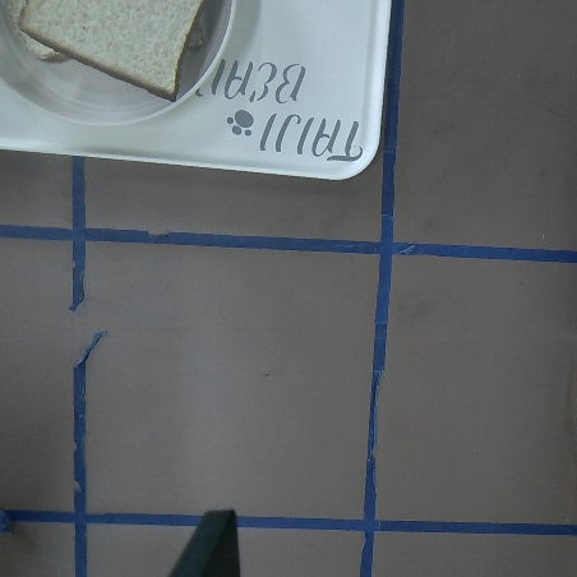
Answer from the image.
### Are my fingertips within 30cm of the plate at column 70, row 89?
No.

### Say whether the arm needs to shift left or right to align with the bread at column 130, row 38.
left

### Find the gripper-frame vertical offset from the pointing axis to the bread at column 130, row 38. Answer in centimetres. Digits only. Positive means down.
-21.4

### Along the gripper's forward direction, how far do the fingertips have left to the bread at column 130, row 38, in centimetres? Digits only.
27.5

